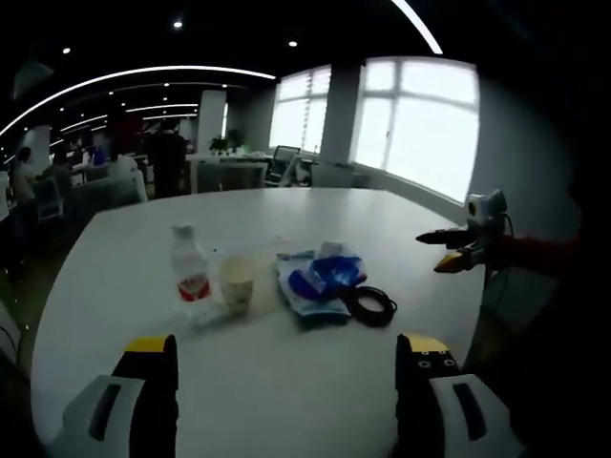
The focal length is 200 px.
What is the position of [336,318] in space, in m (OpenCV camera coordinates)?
(0.070, 0.138, 0.339)

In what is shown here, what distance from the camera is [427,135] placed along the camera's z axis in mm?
1686

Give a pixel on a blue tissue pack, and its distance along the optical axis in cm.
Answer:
[323,277], 39.1 cm

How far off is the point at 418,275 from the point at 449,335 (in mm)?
200

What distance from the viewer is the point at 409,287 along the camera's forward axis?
1.370 feet

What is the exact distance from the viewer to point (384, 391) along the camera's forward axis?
0.21 meters

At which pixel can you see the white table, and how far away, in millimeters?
(314, 383), 230 millimeters

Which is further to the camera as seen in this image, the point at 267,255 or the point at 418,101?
the point at 418,101

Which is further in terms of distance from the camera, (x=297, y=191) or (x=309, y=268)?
(x=297, y=191)

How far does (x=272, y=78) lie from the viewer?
11.859 ft

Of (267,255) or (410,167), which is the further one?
(410,167)

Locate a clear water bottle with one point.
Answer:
(188, 270)

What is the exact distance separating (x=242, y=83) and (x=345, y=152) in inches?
143.47

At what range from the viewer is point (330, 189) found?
1099mm

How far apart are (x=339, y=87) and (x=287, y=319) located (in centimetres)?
327.8

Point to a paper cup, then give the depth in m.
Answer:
(236,282), 0.297 m

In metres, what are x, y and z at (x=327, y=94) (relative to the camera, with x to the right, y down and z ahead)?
(0.493, -2.346, 2.610)

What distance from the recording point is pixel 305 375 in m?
0.24

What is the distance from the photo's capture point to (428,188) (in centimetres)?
184.2

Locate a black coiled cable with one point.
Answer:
[370, 305]

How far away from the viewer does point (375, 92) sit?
2.05m

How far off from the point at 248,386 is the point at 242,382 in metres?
0.01
